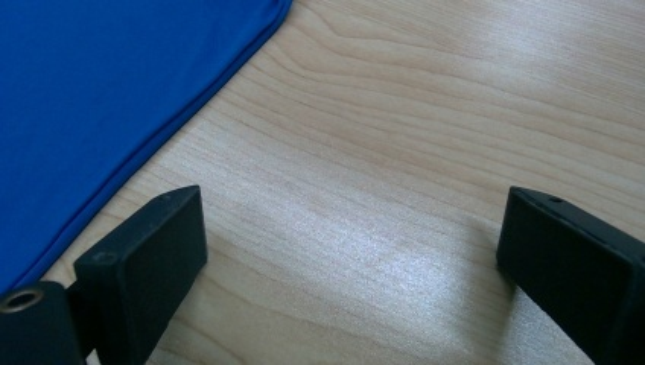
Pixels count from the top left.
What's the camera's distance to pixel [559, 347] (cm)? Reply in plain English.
Pixel [559, 347] has a depth from the camera of 8.8 cm.
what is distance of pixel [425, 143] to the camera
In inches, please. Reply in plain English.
The estimated depth of pixel [425, 143] from the camera is 4.7 in.
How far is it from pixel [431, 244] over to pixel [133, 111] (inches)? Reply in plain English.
The segment joining pixel [431, 244] and pixel [133, 111] has a length of 4.6 in.
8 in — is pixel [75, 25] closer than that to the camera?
yes
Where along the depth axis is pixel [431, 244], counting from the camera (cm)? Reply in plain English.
In this image, the depth of pixel [431, 244] is roughly 10.2 cm.
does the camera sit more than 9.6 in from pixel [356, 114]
no
